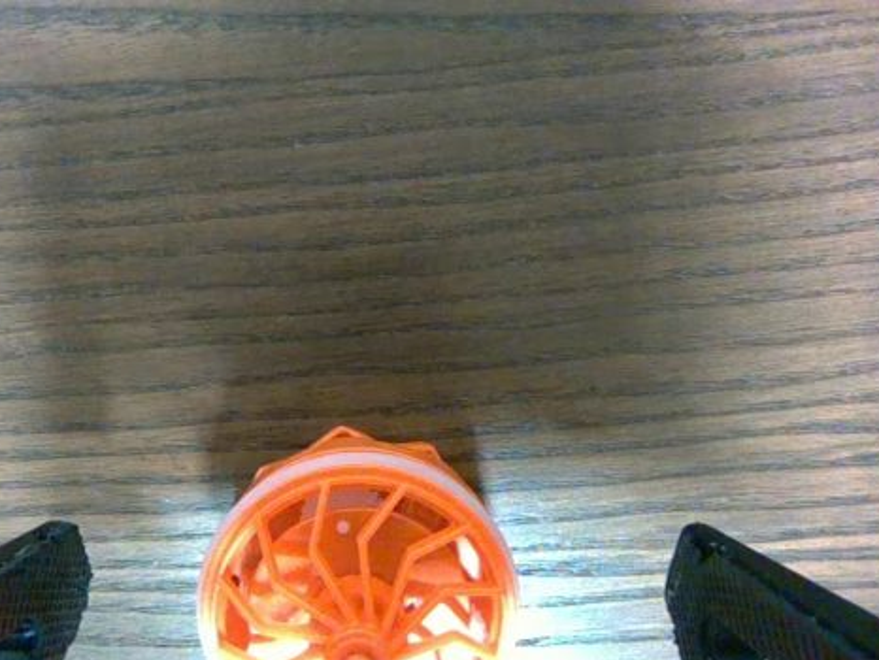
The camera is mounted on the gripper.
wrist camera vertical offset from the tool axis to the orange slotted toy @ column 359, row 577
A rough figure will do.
Down: 1 millimeter

